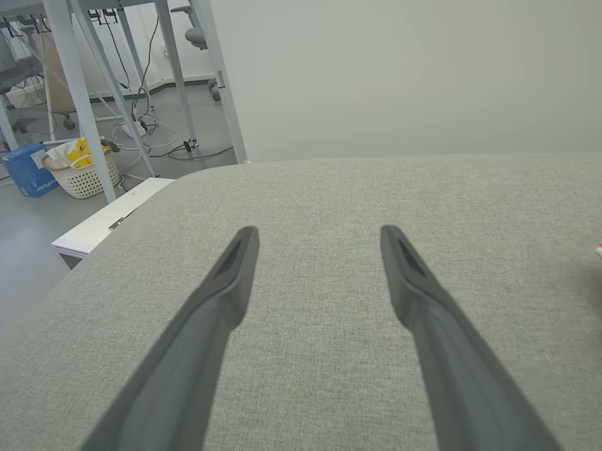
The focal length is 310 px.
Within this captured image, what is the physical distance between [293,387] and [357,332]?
0.055 m

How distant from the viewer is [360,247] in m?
0.277

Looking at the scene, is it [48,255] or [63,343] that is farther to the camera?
[48,255]

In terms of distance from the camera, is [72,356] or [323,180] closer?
[72,356]

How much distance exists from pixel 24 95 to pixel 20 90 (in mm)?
47

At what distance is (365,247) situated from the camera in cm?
27.7

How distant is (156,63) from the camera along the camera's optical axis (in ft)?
8.366

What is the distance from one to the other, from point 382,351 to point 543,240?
17.4cm

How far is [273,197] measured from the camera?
0.373m

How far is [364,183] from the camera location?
0.370 meters

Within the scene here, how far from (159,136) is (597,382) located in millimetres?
2084

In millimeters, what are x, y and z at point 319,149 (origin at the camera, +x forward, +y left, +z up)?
(705, -44, 179)

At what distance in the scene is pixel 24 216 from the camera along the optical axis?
133.1 centimetres

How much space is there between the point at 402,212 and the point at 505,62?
432mm

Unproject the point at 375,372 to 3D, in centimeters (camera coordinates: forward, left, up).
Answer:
(19.3, -4.7, -9.2)

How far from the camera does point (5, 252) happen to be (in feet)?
3.699

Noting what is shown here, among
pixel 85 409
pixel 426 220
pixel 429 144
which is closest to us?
pixel 85 409

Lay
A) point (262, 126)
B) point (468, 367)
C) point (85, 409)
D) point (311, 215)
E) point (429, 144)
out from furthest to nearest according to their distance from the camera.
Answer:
point (262, 126) → point (429, 144) → point (311, 215) → point (85, 409) → point (468, 367)

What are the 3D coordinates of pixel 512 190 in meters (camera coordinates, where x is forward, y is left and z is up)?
(0.317, -0.227, 0.038)

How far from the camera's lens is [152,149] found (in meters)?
1.704

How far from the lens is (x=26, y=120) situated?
231.3cm

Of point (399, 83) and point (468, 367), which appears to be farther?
point (399, 83)

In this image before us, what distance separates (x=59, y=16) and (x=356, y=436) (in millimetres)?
1161
